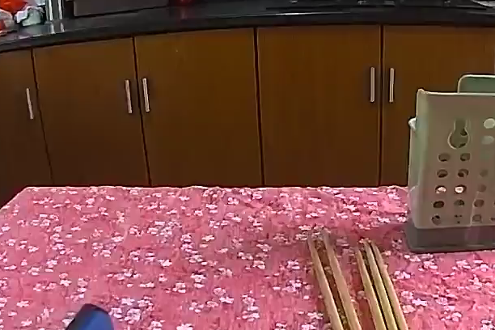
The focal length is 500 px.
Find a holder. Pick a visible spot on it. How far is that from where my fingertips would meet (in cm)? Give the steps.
Where the fingertips would meet: pixel (321, 301), depth ≈ 13.1 cm
Holder: pixel (482, 174), depth ≈ 40.5 cm
Forward = object depth - fingertip depth = 40.5 - 13.1 = 27.4 cm
Right of the fingertips ≈ 13.5 cm
Down from the fingertips ≈ -3.3 cm
Distance = √(forward² + right² + down²) = √(27.4² + 13.5² + (-3.3)²) = 30.7 cm
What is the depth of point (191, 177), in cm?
160.2
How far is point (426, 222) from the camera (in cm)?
42.3
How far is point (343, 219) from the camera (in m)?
0.489
